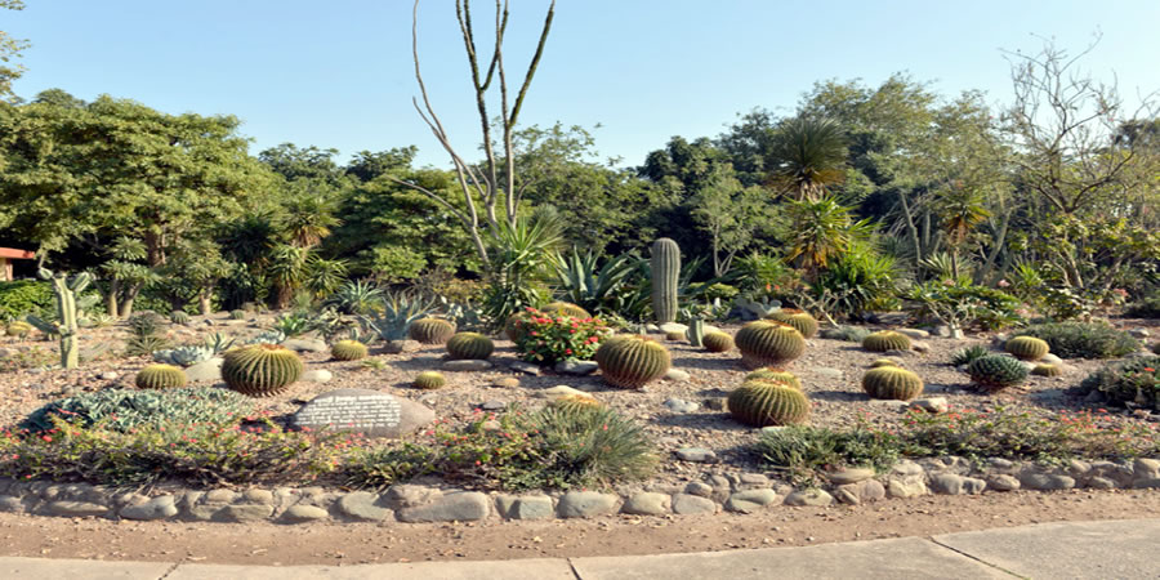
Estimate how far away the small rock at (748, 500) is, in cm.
505.1
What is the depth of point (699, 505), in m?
4.965
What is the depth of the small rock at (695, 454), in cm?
560.5
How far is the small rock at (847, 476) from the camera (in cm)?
530.5
